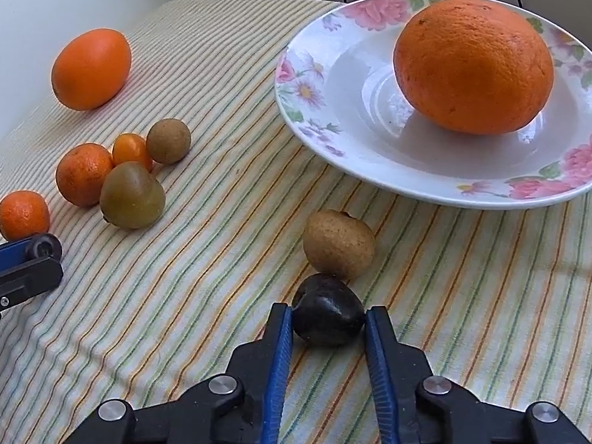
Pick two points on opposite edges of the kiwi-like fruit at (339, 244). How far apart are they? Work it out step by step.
Actual span ≈ 2.6 cm
Edges: (304, 233), (374, 256)
Apparent span = √((374 - 304)² + (256 - 233)²) = 74 px
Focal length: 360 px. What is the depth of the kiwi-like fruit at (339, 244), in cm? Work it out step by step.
Distance from the camera = focal length · actual span / apparent span = 360 · 2.6 / 74 = 12.6 cm
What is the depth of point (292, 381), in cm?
11.8
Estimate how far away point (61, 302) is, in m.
0.149
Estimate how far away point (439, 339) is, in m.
0.119
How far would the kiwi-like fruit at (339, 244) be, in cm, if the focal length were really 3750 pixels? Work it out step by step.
Distance from the camera = focal length · actual span / apparent span = 3750 · 2.6 / 74 = 131.8 cm
